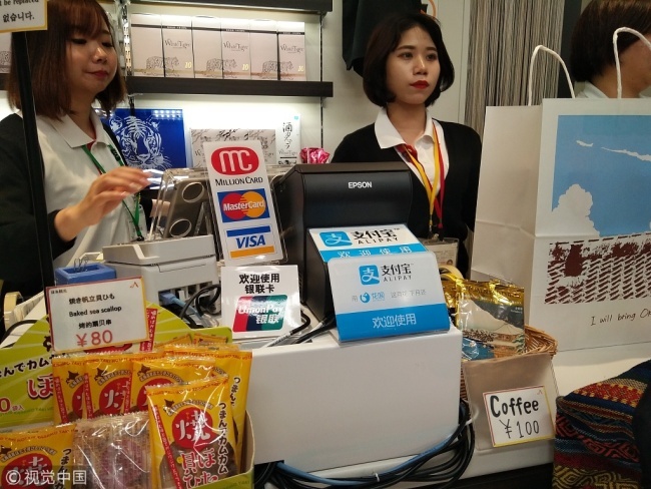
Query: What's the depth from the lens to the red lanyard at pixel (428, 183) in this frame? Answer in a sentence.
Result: The red lanyard at pixel (428, 183) sits about 180.3 centimetres away.
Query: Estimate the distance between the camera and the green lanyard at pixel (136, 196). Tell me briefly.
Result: 179.4 centimetres, roughly.
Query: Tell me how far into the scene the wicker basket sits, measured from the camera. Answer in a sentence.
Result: That's 97.0 centimetres.
